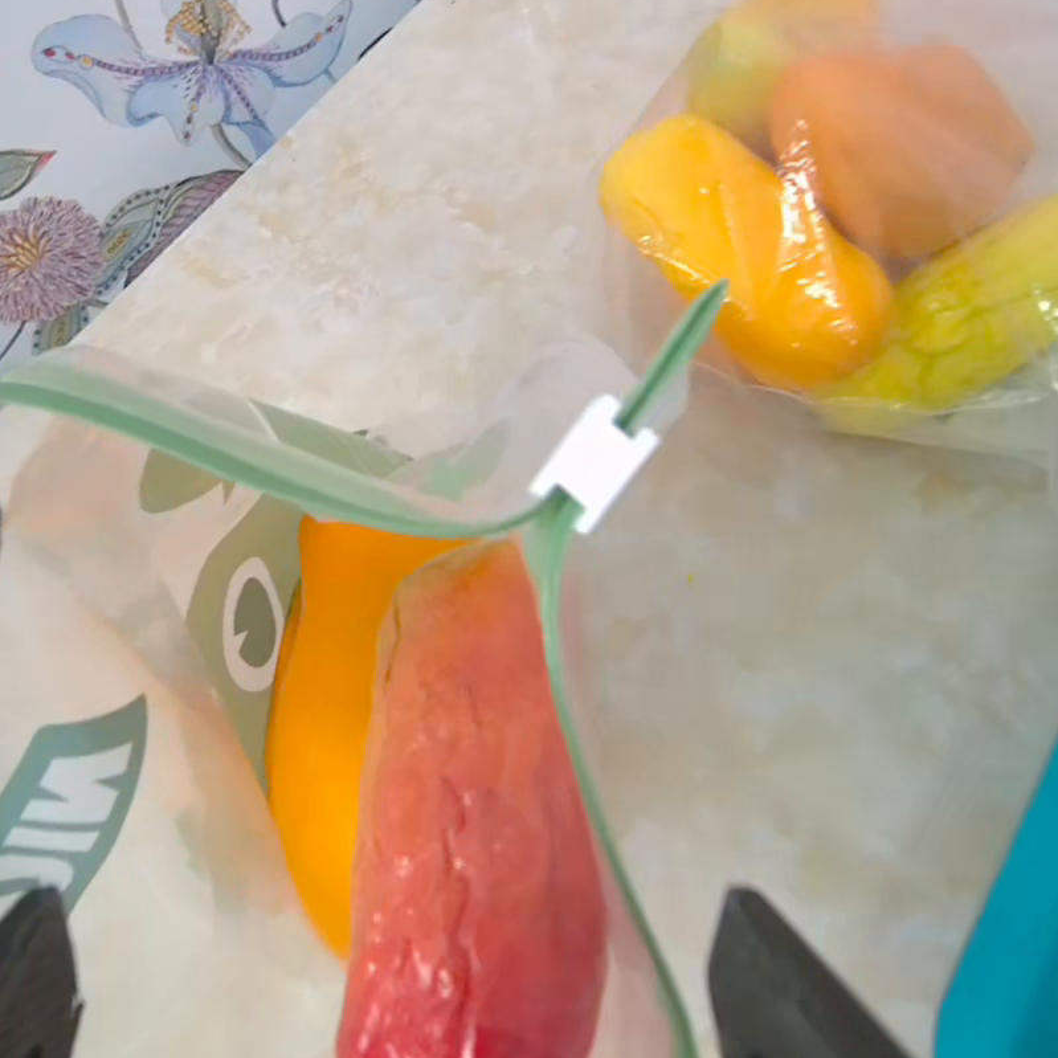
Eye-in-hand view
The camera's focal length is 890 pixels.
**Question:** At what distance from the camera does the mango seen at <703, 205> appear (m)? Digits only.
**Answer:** 0.294

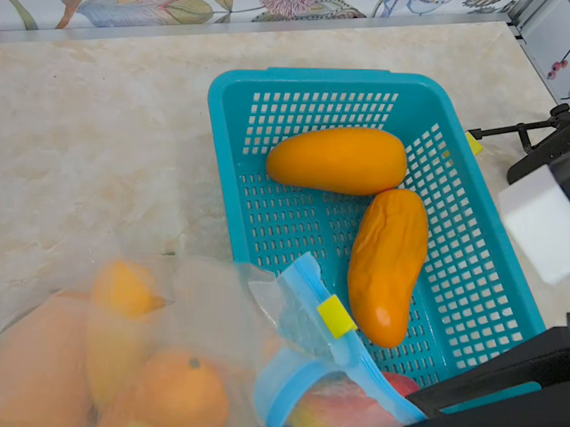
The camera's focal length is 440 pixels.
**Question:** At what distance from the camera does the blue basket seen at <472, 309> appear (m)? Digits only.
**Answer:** 0.429

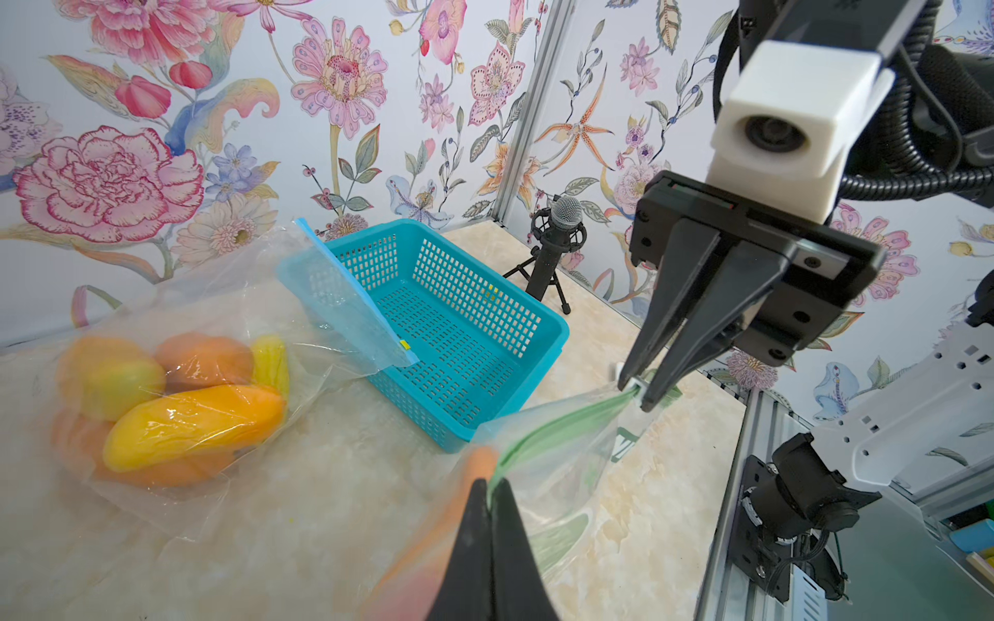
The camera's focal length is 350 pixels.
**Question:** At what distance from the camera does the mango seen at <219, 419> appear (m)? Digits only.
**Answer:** 0.280

